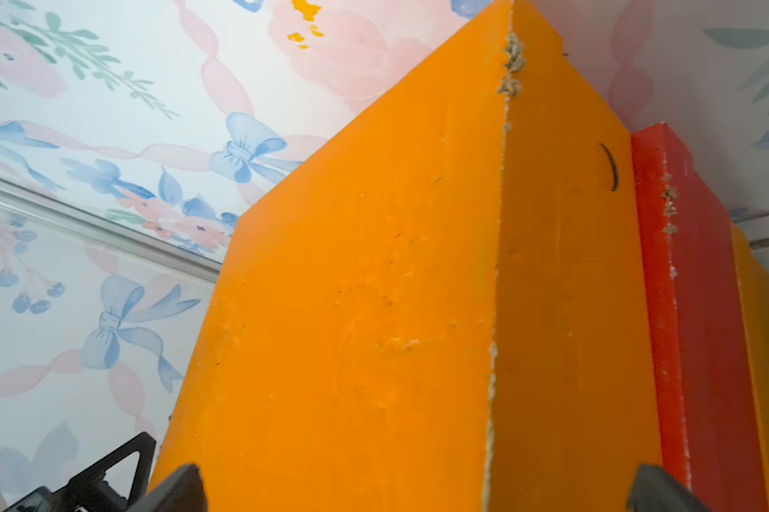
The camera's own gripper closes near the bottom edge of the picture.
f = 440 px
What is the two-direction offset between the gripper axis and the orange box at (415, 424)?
left: 0.006 m; down: 0.027 m
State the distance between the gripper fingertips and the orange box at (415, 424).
0.049 m
